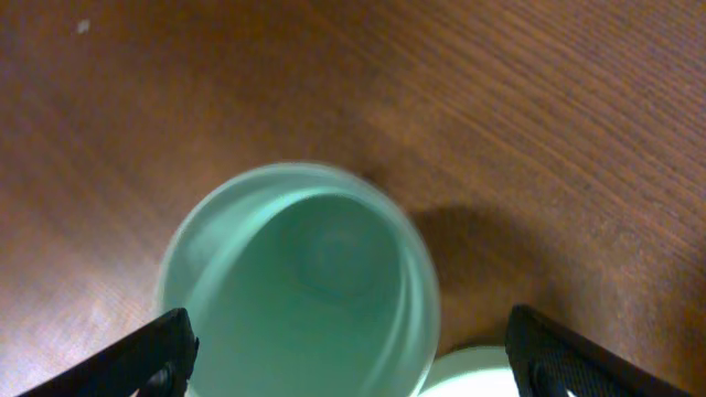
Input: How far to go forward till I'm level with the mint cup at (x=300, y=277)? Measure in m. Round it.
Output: ~0.07 meters
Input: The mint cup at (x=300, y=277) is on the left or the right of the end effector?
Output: left
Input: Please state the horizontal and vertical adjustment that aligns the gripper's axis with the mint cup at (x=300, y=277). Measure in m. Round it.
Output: 0.03 meters left, 0.04 meters down
